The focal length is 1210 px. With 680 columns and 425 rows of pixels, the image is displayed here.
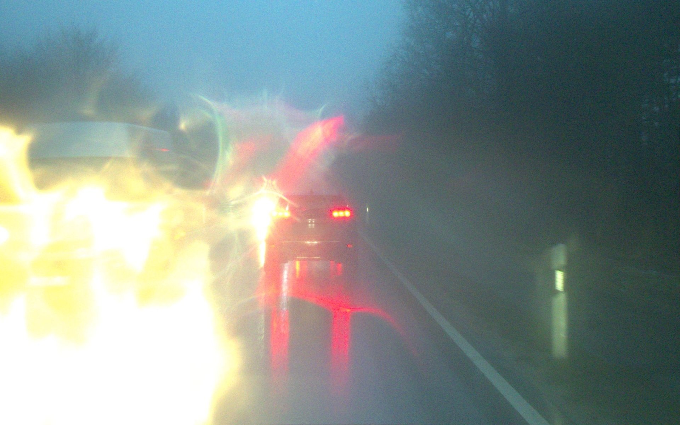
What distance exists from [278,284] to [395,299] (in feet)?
6.81

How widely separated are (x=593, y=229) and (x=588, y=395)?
2.00 metres

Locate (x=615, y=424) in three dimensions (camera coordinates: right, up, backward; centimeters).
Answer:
(191, -147, -834)

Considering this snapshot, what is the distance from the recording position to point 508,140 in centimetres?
6161

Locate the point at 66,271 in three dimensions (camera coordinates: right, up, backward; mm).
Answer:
(-3797, -877, -16952)

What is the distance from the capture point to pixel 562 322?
1115 centimetres

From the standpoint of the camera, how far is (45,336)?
1696 cm

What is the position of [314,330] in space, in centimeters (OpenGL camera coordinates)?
(-40, -213, -2121)

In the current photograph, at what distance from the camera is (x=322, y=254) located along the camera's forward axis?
69.8ft

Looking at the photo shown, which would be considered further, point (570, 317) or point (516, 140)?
point (516, 140)

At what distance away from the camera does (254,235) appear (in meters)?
21.4

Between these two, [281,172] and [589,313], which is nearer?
[589,313]

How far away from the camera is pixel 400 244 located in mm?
21335

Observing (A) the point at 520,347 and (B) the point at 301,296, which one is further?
(B) the point at 301,296

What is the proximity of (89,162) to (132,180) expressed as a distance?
2.34 ft

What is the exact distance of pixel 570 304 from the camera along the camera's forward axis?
11173 millimetres

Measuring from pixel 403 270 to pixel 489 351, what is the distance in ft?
32.1

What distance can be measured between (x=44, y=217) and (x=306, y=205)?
5.44m

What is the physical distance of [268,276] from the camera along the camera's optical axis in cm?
2123

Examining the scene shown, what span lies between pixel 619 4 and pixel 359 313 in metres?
21.8

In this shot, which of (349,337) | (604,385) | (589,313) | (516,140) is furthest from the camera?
(516,140)

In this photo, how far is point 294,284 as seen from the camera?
842 inches

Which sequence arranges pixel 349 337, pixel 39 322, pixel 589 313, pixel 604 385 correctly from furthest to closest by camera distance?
pixel 349 337
pixel 39 322
pixel 589 313
pixel 604 385
